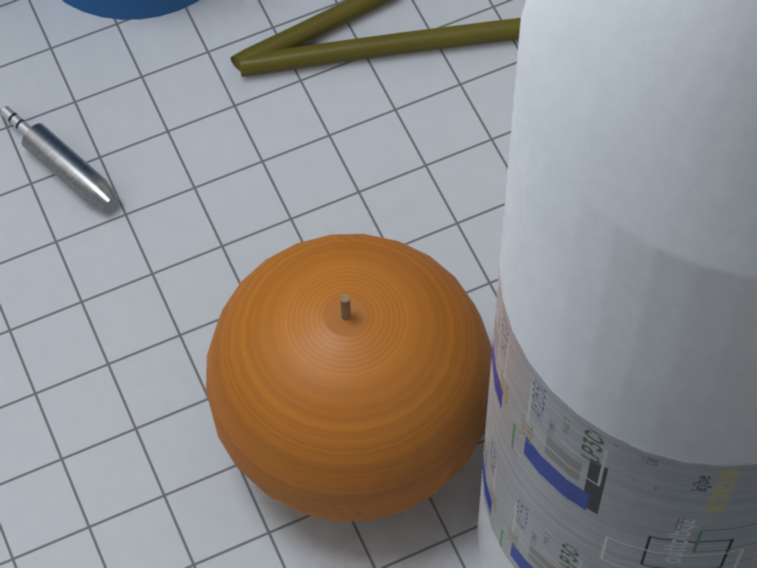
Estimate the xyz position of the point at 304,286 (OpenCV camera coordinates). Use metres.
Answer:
(-0.019, 0.001, 0.492)

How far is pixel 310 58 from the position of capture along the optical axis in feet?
1.979

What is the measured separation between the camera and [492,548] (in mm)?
501

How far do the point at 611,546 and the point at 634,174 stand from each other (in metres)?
0.143

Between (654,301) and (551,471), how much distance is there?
0.322 ft

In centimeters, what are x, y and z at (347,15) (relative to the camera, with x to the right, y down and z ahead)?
(-1.0, -8.6, 61.1)

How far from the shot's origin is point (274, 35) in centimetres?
60.8

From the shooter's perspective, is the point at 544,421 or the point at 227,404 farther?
the point at 227,404

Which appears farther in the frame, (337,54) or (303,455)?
(337,54)

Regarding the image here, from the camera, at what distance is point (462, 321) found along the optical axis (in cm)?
49.8

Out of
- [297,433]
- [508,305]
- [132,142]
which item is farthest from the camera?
[132,142]

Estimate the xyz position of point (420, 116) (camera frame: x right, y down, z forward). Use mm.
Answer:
(13, -53, 599)

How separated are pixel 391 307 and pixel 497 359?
74 millimetres

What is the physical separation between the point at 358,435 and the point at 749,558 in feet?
0.346

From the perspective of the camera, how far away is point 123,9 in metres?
0.613

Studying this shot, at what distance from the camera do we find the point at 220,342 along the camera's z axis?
501 millimetres

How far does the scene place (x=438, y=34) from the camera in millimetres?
606

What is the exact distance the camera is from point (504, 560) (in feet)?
1.615

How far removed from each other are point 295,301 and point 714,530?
5.24 inches

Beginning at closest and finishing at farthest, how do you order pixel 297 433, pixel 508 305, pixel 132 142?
pixel 508 305, pixel 297 433, pixel 132 142

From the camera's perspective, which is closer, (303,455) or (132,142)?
(303,455)

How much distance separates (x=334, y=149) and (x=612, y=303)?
26.8 cm

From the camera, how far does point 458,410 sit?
492 millimetres
